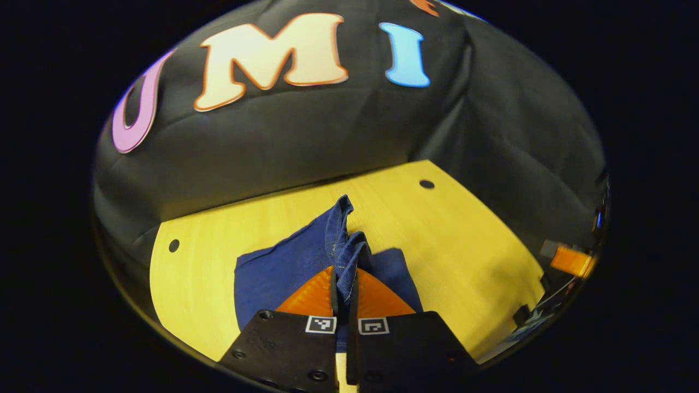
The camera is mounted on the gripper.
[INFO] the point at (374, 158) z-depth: 51 cm
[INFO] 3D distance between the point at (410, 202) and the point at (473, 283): 30 cm
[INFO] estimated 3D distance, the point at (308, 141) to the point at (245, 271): 36 cm
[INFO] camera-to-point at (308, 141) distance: 39 cm
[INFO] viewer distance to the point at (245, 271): 28 cm
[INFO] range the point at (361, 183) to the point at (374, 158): 10 cm
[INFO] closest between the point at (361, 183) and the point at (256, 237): The point at (256, 237)
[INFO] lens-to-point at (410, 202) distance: 48 cm
